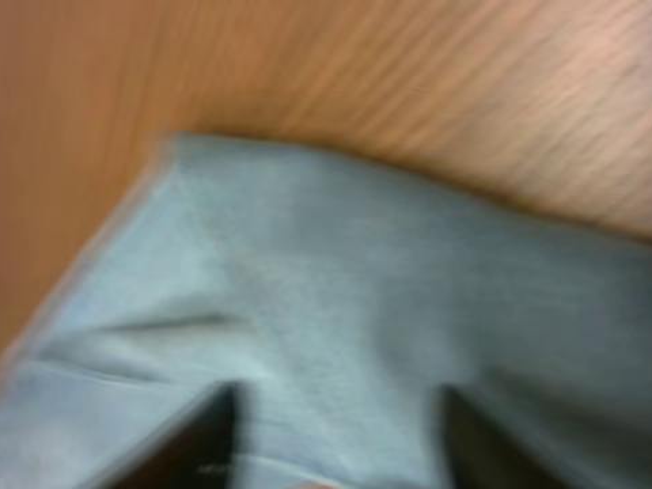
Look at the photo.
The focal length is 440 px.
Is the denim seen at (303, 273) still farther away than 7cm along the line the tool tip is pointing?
Yep.
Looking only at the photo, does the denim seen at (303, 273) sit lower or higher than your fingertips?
The denim seen at (303, 273) is higher in the photo.
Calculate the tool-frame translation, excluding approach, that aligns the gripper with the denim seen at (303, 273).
Shift 17mm to the left and 25mm down.
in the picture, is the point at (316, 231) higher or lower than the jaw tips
In the picture, the point at (316, 231) appears higher than the jaw tips.
